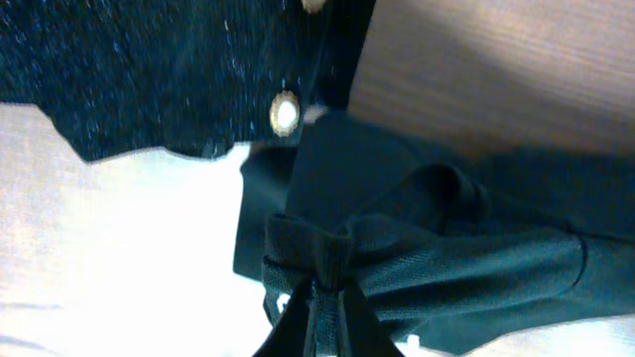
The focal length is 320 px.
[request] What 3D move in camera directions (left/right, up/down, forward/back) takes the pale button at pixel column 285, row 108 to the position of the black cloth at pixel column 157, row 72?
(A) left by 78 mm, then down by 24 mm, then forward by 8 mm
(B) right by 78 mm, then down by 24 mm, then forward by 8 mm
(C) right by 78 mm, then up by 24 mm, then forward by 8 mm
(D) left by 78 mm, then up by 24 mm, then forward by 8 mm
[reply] (D) left by 78 mm, then up by 24 mm, then forward by 8 mm
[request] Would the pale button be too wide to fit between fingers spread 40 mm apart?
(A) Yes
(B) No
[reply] (B) No
